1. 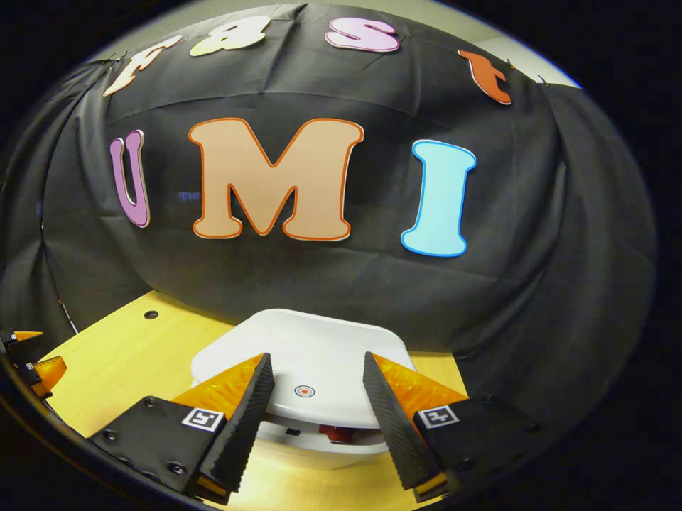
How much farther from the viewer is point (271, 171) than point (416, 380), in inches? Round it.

12 inches.

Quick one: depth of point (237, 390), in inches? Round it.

3 inches.

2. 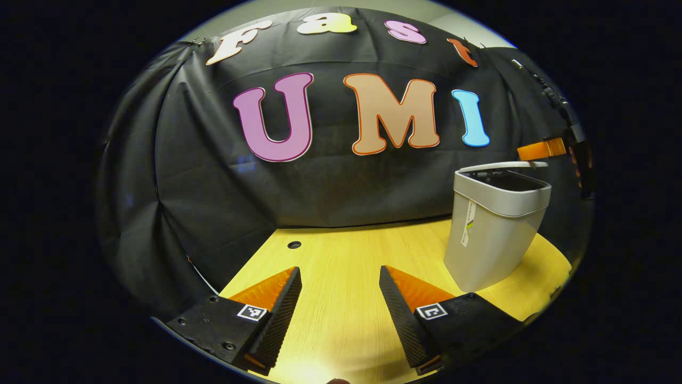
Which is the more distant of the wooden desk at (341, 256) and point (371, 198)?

Point (371, 198).

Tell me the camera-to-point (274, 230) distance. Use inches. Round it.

26 inches.

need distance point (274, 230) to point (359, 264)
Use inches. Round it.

16 inches.

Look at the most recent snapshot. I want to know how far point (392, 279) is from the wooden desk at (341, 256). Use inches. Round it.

15 inches.

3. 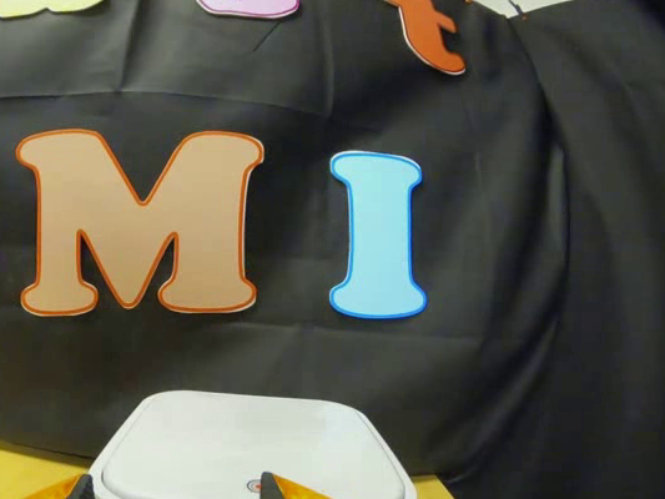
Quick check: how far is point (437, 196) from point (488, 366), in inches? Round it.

13 inches.

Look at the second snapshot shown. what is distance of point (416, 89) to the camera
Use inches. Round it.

17 inches.

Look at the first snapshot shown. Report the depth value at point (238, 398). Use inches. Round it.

3 inches.

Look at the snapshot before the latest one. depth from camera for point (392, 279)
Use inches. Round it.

5 inches.

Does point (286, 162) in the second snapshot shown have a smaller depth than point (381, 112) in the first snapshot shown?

No.

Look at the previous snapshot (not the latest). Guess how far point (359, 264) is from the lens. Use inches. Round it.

17 inches.

